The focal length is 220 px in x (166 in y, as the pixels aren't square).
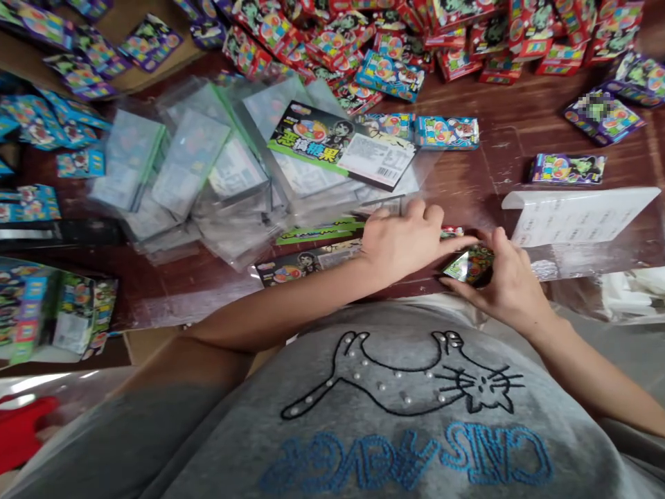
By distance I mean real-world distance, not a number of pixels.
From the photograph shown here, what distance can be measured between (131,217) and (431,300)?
51.3cm

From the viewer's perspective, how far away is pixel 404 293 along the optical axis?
0.316 metres

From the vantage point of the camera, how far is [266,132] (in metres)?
0.323

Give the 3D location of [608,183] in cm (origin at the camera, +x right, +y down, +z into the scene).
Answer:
(35.9, -11.6, 22.0)

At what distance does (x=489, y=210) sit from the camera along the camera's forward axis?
0.269 meters

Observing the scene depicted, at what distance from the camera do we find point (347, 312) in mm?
324

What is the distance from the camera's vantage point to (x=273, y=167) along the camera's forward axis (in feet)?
1.089

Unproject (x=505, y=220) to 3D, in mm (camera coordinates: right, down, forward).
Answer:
(236, -53, 262)

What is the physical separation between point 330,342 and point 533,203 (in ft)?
0.943

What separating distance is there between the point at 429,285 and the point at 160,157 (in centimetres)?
47.3

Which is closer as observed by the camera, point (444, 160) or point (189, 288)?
point (444, 160)

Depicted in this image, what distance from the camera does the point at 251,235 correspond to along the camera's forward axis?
0.373 metres

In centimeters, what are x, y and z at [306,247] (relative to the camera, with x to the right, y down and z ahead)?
(-3.6, -0.5, 36.0)

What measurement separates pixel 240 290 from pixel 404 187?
33.6cm

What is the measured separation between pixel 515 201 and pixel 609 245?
163mm

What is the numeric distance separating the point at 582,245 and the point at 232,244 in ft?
1.672

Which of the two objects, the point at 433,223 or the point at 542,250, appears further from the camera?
the point at 542,250

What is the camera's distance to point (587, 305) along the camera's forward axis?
1.500 feet

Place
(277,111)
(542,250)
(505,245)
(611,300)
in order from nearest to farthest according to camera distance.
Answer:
(505,245)
(542,250)
(277,111)
(611,300)

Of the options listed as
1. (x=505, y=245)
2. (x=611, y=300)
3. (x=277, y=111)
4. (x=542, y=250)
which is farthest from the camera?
(x=611, y=300)

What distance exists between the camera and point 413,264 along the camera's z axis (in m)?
0.231

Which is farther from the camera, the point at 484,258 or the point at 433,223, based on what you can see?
the point at 484,258

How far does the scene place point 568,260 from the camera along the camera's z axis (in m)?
0.240
